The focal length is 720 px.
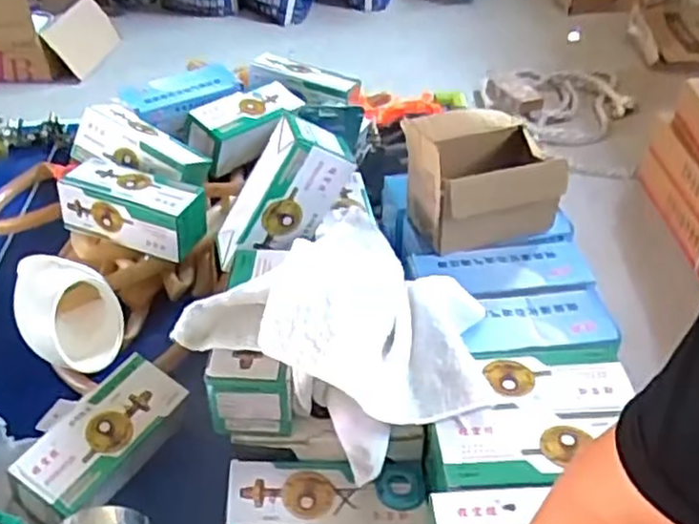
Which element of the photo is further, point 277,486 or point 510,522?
point 277,486

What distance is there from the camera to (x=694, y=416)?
0.313m

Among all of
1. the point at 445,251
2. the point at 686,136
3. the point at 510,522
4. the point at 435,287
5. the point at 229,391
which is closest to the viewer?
the point at 510,522

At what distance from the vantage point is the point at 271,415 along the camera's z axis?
0.636m

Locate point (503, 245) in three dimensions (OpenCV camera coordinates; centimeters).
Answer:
(17.0, -1.8, 81.3)

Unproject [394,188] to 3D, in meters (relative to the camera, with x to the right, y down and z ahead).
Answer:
(0.057, -0.095, 0.937)

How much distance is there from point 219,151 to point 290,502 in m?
0.600

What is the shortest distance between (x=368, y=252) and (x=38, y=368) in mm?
443

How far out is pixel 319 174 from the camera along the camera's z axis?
0.766m

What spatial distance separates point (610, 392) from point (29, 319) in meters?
0.638

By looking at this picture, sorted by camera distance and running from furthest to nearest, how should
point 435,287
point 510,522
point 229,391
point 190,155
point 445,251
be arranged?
point 190,155
point 445,251
point 435,287
point 229,391
point 510,522

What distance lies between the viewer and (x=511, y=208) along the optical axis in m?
0.788

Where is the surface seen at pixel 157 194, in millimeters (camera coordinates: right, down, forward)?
(-243, -86, 900)

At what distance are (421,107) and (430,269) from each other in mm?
605

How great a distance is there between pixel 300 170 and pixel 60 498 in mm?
401

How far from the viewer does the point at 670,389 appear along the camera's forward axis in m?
0.334

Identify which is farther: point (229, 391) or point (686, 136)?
point (686, 136)

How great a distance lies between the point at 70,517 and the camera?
0.628 meters

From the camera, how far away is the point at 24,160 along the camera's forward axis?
124.2cm

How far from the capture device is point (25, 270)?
84.5 centimetres

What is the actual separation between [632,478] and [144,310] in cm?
70.1

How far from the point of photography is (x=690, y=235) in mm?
2492

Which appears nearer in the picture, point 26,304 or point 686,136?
point 26,304
